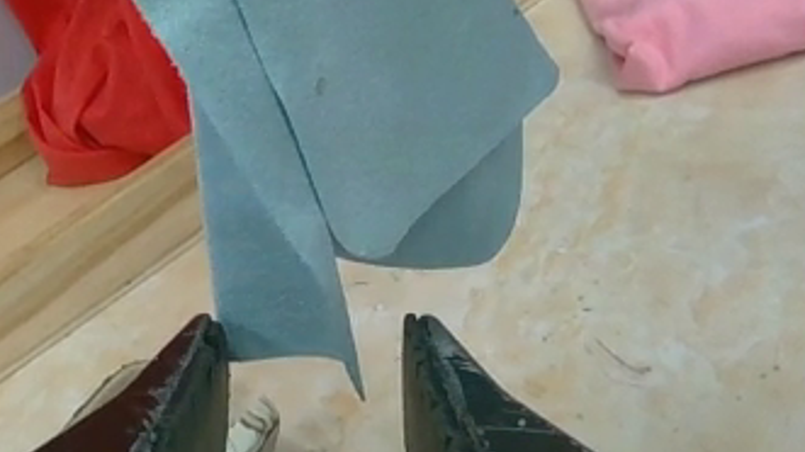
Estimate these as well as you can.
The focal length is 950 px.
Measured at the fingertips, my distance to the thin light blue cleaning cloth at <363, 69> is 42 millimetres.
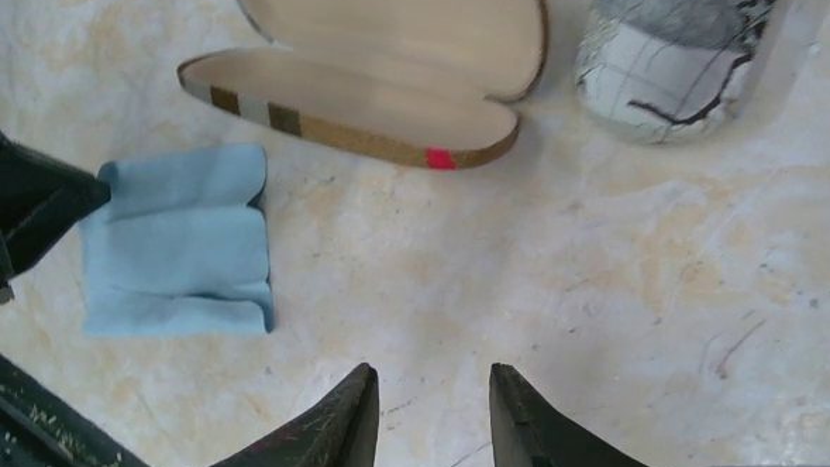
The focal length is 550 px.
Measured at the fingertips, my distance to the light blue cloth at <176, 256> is 222 millimetres.
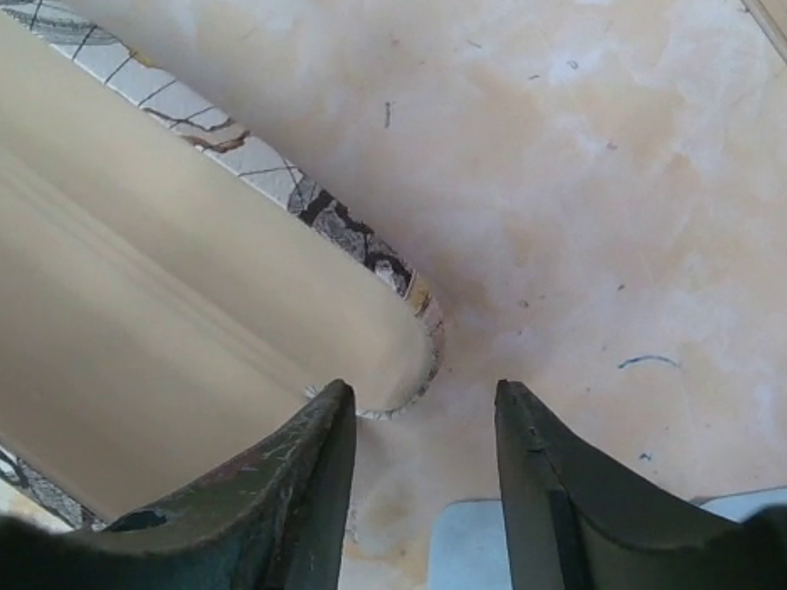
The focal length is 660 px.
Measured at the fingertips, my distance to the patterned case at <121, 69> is 94 millimetres.
